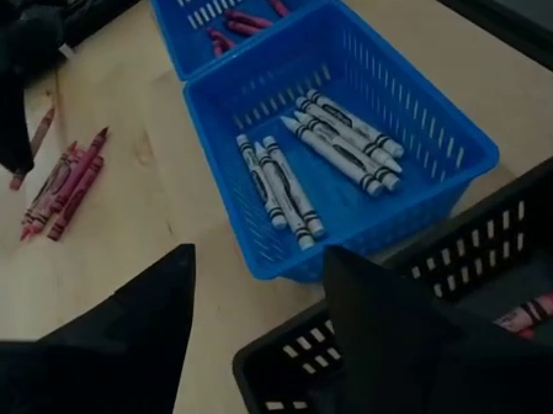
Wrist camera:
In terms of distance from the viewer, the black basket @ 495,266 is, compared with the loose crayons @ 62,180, closer.
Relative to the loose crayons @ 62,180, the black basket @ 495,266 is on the right in the image.
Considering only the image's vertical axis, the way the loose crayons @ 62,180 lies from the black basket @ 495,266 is up.
